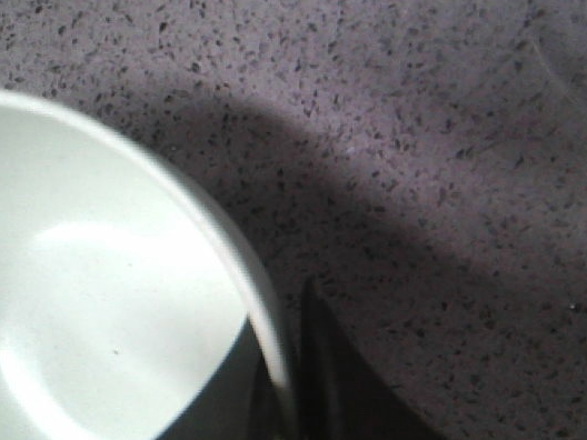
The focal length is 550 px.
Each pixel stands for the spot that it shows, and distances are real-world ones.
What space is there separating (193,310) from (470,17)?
112mm

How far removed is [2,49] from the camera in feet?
0.565

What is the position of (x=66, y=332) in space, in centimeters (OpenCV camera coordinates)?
(-6.6, 3.3, 16.0)

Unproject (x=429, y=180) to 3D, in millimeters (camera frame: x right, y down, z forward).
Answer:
(39, -11, 156)

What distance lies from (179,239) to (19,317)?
55mm

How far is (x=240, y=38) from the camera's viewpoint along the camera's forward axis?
0.531 ft

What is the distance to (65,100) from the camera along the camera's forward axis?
0.170m

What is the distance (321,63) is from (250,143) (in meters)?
0.031

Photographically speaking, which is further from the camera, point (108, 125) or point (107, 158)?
point (108, 125)

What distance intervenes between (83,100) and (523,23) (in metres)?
0.131

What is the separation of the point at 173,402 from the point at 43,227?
0.061m

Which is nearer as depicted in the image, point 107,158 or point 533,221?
point 107,158

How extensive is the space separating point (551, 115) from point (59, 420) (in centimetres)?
16.4

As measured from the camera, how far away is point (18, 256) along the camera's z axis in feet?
0.504

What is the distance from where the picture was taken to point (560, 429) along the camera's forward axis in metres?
0.154

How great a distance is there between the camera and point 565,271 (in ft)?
0.499

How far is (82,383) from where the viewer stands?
0.161 meters

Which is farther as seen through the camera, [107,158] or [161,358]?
[161,358]

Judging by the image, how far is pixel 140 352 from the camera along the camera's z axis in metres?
0.158

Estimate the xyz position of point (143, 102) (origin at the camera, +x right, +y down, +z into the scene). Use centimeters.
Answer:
(-4.6, -3.6, 16.7)

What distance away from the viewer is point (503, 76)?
0.152 metres
